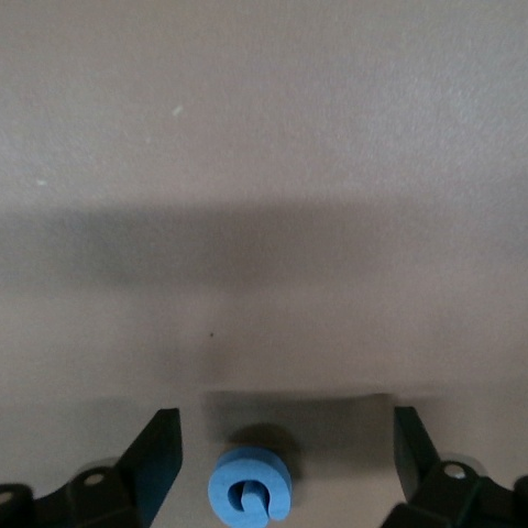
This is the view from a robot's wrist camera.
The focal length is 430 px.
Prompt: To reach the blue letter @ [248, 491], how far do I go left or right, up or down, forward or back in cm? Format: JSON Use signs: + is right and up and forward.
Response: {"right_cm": -1.5, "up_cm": -2.5, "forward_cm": -0.6}

